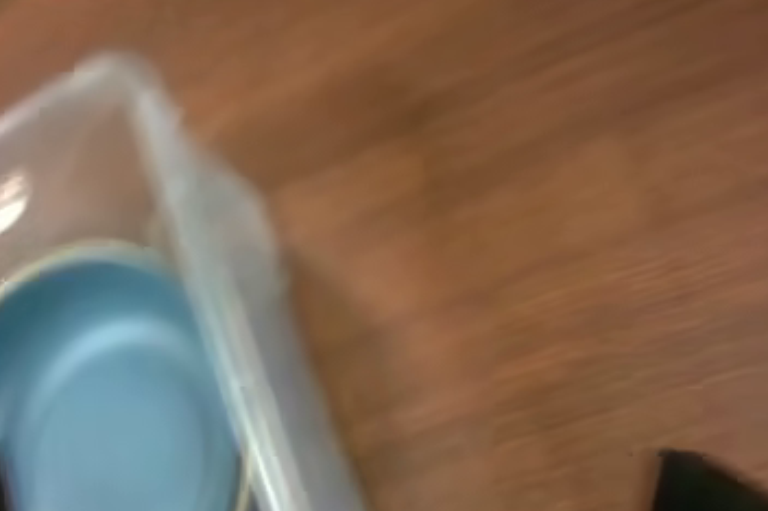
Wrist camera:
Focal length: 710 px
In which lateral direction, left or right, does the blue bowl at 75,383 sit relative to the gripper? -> left
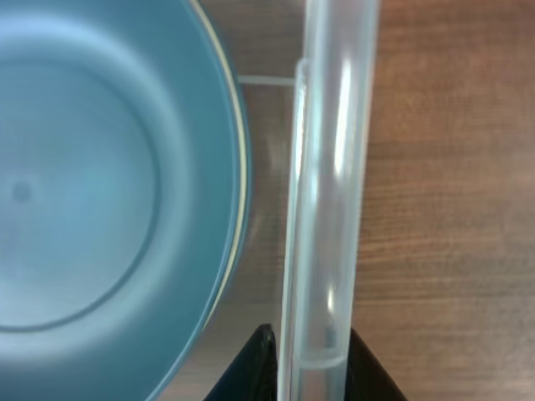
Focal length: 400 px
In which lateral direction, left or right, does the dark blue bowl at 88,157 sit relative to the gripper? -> left
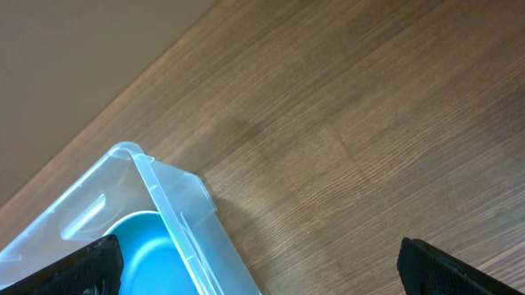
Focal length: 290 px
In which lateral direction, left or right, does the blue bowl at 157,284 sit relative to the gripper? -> left
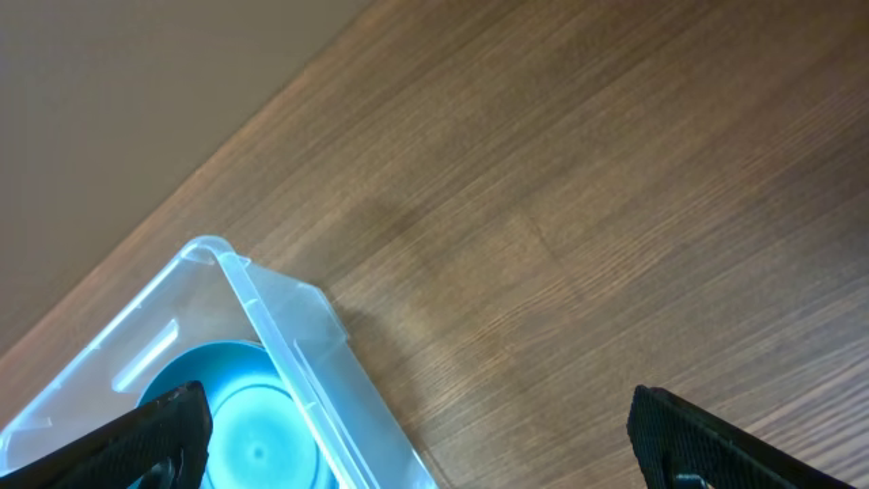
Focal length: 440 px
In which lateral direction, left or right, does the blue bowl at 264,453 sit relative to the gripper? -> left
